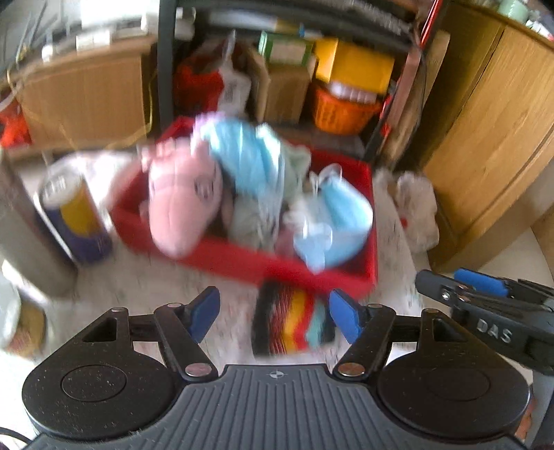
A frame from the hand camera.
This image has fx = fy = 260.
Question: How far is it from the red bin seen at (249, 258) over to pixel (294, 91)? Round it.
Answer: 57 cm

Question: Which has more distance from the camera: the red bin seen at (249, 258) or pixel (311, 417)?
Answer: The red bin seen at (249, 258)

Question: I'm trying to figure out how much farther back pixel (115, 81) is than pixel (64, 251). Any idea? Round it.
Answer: 21 cm

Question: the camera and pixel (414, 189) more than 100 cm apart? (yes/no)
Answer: No

